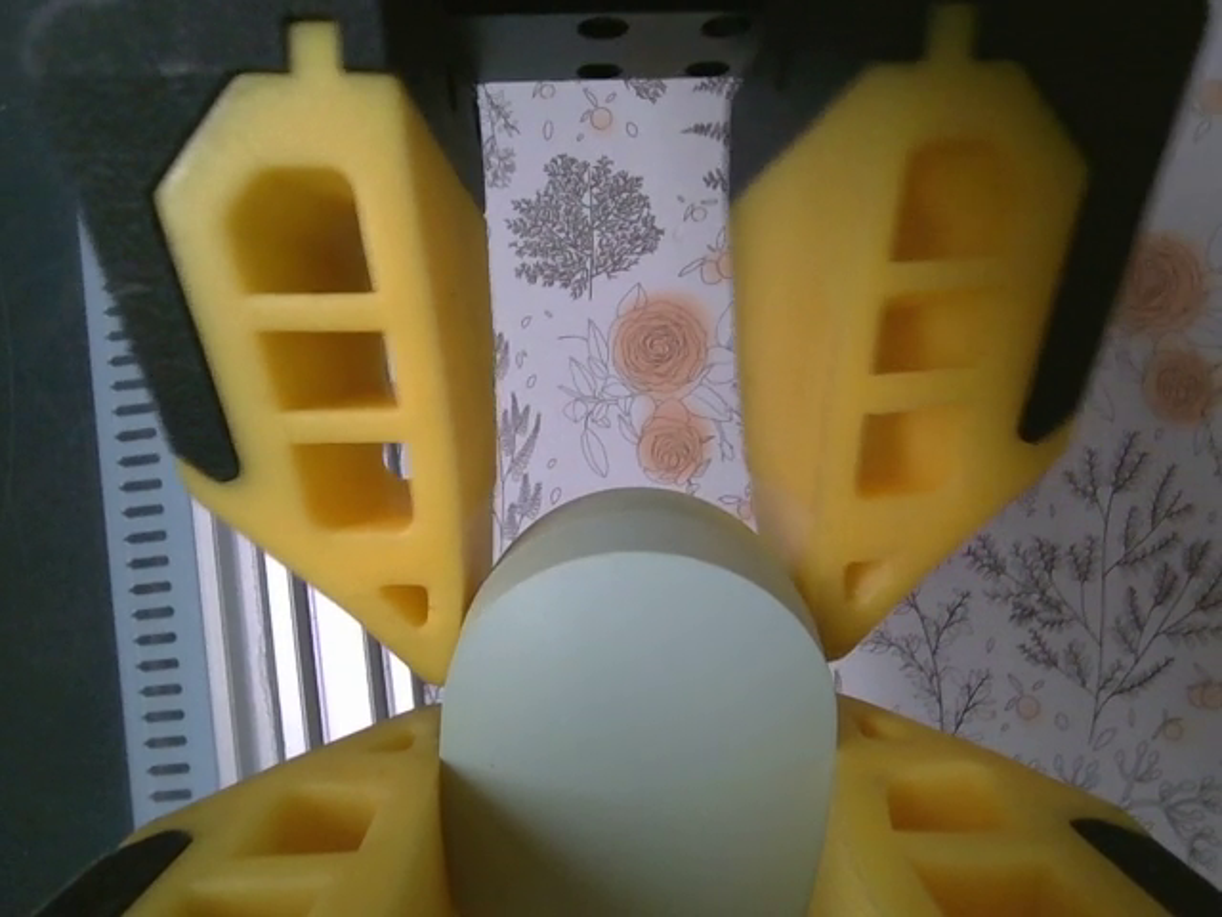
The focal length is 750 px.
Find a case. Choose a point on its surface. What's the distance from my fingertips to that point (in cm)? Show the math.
Where the fingertips would meet: pixel (626, 742), depth ≈ 9.3 cm
Case: pixel (640, 734), depth ≈ 7.0 cm
Forward = object depth − fingertip depth = 7.0 − 9.3 = -2.3 cm
Right of the fingertips ≈ 0.1 cm
Down from the fingertips ≈ -0.9 cm
Straight-line distance = √(forward² + right² + down²) = √((-2.3)² + 0.1² + (-0.9)²) = 2.5 cm
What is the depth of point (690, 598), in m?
0.068
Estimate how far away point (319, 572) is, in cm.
7.3
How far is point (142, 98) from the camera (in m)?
0.052
